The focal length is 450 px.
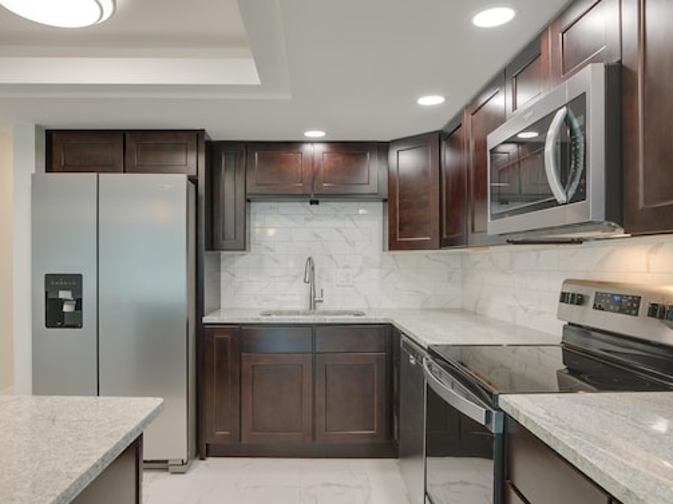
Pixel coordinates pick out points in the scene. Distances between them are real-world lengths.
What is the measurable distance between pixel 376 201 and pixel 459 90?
1.23 metres

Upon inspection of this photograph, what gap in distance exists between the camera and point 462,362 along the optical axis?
1.67 m

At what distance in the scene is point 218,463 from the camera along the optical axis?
9.24ft

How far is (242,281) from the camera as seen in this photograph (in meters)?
3.42

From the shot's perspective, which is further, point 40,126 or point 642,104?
point 40,126

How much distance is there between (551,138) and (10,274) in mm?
4570

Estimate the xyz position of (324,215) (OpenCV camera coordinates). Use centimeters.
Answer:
(-10, -27, 346)

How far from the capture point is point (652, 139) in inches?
44.4

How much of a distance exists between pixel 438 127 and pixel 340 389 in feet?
5.84

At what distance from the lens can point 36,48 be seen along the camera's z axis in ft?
7.31

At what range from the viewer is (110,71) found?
7.31 ft

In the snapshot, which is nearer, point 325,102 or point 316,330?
point 325,102

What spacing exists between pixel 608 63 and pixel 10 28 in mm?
2447

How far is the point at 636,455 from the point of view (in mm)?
859

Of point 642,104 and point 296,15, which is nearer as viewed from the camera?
point 642,104

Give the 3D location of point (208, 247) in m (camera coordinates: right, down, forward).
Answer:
(-0.87, -0.03, 3.02)

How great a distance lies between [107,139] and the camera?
9.48 feet

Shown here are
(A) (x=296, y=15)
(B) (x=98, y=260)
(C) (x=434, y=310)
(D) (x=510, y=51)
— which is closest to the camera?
(A) (x=296, y=15)

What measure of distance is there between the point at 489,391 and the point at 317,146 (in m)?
2.26

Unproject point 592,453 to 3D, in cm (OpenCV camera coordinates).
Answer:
(48, 38, 87)

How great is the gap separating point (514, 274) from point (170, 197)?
2.07 metres

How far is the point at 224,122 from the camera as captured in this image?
2749 millimetres

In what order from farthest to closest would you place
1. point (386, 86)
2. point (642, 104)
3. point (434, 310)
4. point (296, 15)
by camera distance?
1. point (434, 310)
2. point (386, 86)
3. point (296, 15)
4. point (642, 104)
